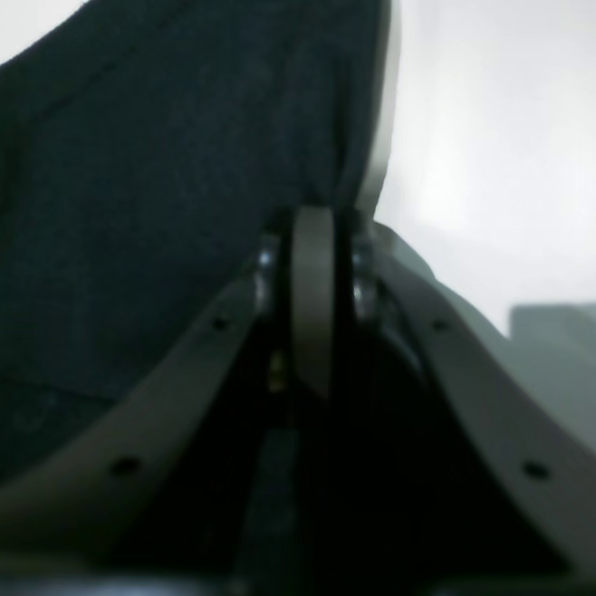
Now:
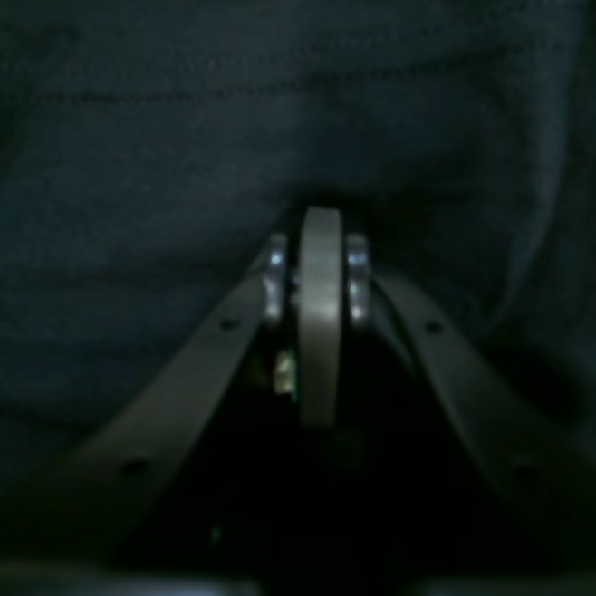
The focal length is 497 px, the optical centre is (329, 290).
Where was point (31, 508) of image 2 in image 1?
on the gripper
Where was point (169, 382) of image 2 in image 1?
on the gripper
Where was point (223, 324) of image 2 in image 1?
on the gripper
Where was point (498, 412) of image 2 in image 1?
on the gripper
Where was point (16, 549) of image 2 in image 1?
on the gripper
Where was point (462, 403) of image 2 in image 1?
on the gripper
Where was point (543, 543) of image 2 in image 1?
on the gripper
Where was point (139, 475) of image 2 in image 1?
on the gripper
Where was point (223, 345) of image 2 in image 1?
on the gripper
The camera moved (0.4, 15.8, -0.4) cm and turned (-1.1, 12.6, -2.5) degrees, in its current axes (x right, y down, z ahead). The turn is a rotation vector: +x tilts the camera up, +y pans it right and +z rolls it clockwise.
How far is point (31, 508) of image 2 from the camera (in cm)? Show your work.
In image 1: it moves with the camera, so can't triangulate
Depth ≈ 5.2 cm
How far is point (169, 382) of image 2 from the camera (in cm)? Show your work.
In image 1: it moves with the camera, so can't triangulate
Depth ≈ 7.3 cm
